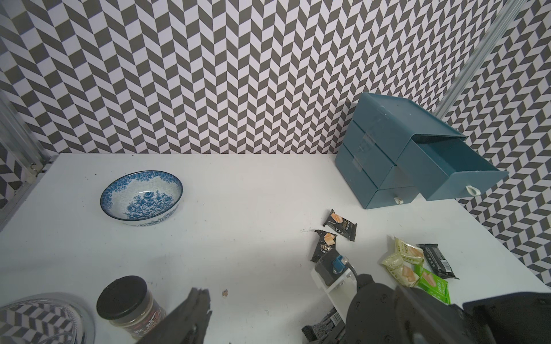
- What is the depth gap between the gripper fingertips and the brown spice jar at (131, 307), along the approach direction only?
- 2.6 in
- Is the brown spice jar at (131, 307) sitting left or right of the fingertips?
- left
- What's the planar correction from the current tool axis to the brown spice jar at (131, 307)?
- left 6.8 in, down 4.8 in
